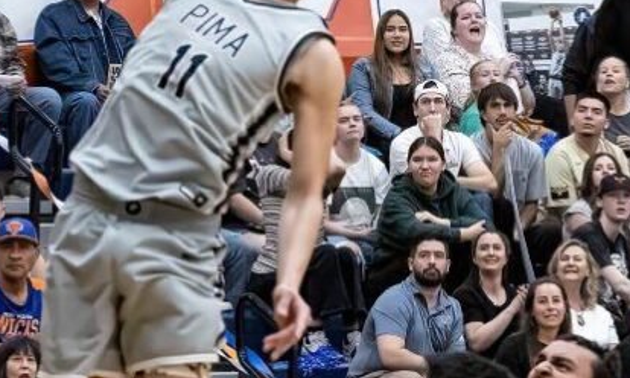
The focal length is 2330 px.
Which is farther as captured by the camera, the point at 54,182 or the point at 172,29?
the point at 54,182

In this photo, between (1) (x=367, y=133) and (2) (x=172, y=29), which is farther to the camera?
(1) (x=367, y=133)

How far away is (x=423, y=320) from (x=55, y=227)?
6.33m

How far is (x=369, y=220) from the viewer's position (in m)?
13.4

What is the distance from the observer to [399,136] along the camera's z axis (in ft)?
45.0

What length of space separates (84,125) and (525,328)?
3.37 m

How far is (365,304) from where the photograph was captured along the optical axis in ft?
42.3

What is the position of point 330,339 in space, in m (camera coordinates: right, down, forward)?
(0.09, 0.82, 12.72)

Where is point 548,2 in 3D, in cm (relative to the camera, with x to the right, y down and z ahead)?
(170, -136, 1702)

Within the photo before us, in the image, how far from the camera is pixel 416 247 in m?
12.2

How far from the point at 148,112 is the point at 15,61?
883cm

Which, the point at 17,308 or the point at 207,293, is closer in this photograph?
the point at 207,293

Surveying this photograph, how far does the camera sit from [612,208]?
13.3 metres

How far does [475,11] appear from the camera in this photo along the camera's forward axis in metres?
15.2

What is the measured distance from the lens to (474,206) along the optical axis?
13085 mm

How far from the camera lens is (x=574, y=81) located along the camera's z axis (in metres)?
15.4

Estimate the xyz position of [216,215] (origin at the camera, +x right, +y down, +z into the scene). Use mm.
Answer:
(-247, 67, 5848)

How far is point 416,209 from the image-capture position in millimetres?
12877

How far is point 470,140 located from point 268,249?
75.2 inches

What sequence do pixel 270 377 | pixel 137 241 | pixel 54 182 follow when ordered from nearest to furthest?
1. pixel 137 241
2. pixel 270 377
3. pixel 54 182

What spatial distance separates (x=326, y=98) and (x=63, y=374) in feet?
3.09

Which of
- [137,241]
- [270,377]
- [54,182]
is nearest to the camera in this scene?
[137,241]

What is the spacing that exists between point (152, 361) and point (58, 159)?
7969 mm
